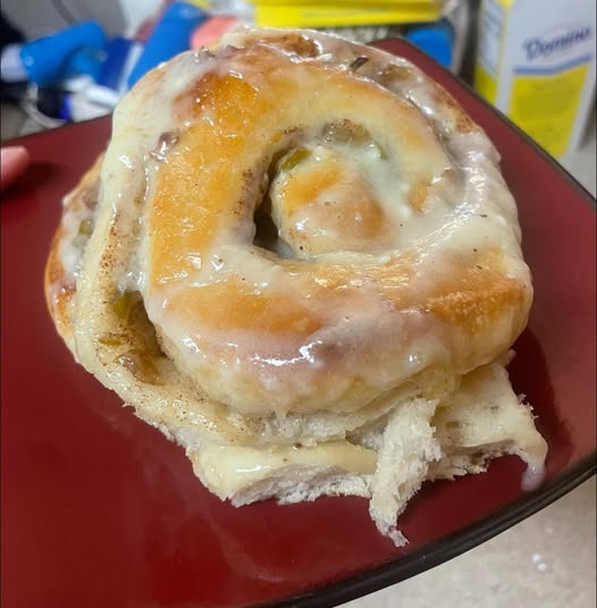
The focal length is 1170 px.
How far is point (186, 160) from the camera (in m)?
0.250
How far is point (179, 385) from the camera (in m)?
0.244
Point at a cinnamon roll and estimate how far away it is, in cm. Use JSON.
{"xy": [300, 275], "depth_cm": 23.6}
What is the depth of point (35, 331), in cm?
28.6
